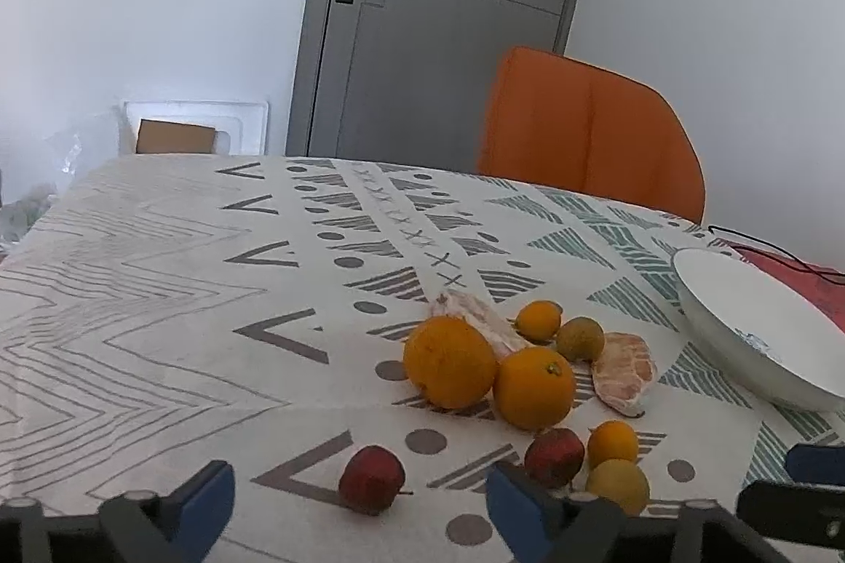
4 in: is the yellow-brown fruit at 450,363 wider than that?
nope

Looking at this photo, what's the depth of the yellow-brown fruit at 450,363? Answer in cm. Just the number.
22.7

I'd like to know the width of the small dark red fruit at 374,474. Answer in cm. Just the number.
2.0

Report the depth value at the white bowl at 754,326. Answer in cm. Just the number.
37.4

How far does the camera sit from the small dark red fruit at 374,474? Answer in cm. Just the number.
18.1

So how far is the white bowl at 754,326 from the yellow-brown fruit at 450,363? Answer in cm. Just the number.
33.1

